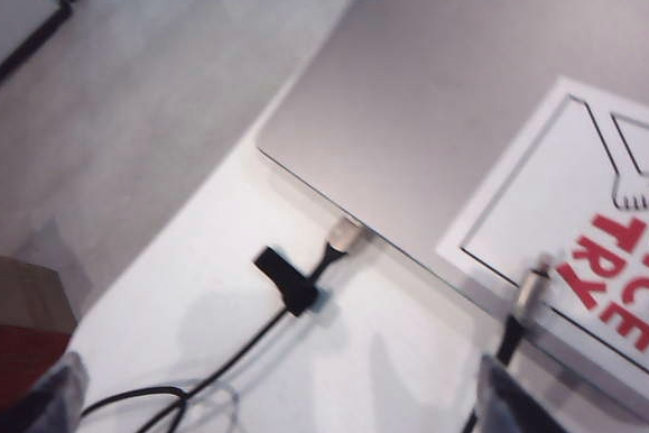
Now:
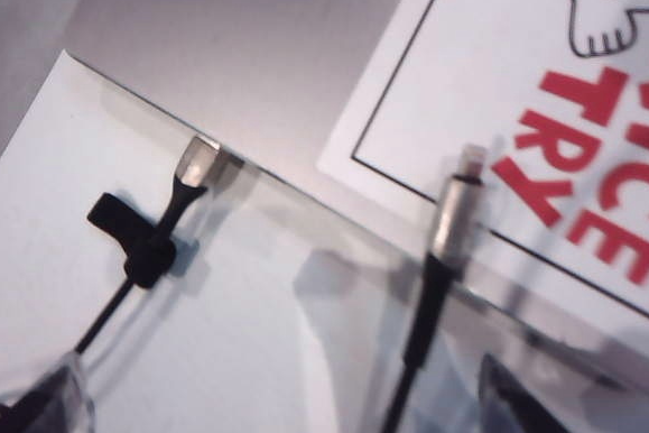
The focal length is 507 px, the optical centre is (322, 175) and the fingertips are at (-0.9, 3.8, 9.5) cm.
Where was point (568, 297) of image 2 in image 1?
[597, 355]
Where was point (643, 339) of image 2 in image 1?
[641, 384]
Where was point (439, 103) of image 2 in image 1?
[524, 222]
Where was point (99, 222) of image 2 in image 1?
[261, 266]
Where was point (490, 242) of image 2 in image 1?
[550, 315]
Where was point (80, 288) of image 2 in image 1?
[238, 312]
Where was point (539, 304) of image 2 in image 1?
[579, 357]
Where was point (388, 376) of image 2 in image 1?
[467, 399]
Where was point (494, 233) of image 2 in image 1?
[554, 310]
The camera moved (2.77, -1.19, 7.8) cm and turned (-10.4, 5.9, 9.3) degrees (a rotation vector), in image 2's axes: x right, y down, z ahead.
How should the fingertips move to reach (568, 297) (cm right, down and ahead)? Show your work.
Same point in image 1: (597, 355)
Lens distortion: small
Without the rotation = (597, 355) rotated by (10.4, -5.9, -9.3) degrees = (540, 213)
Parallax in y = 213 - 297 = -84 px
Pixels from centre = 213 - 175 = 38 px
Depth = (focal length × move down - pixels from centre × move ahead) / parallax = (507 × (-1.19) - 38 × 7.8) / (-84) = (-603.33 - 296.4) / (-84) = -899.73 / (-84) = 10.7 cm
Right of the camera = (x - centre x) × depth / focal length = (568 - 322) × 10.7 / 507 = 5.2 cm
Down from the camera = (y - centre y) × depth / focal length = (297 - 175) × 10.7 / 507 = 2.6 cm
From the fingertips = (right, down, depth) - fingertips = (5.2, 2.6, 10.7) - (-0.9, 3.8, 9.5) = (6.1, -1.2, 1.2) cm
If I closed now, would that point be between the fingertips? no
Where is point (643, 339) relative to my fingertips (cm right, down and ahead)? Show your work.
Same point in image 1: (641, 384)
Lens distortion: small
Without the rotation = (641, 384) rotated by (10.4, -5.9, -9.3) degrees = (579, 231)
Parallax in y = 231 - 339 = -108 px
Pixels from centre = 231 - 175 = 56 px
Depth = (focal length × move down - pixels from centre × move ahead) / parallax = (507 × (-1.19) - 56 × 7.8) / (-108) = (-603.33 - 436.8) / (-108) = -1040.13 / (-108) = 9.6 cm
Right of the camera = (x - centre x) × depth / focal length = (643 - 322) × 9.6 / 507 = 6.1 cm
Down from the camera = (y - centre y) × depth / focal length = (339 - 175) × 9.6 / 507 = 3.1 cm
From the fingertips = (right, down, depth) - fingertips = (6.1, 3.1, 9.6) - (-0.9, 3.8, 9.5) = (7.0, -0.7, 0.1) cm
If I closed now, would that point be between the fingertips? no
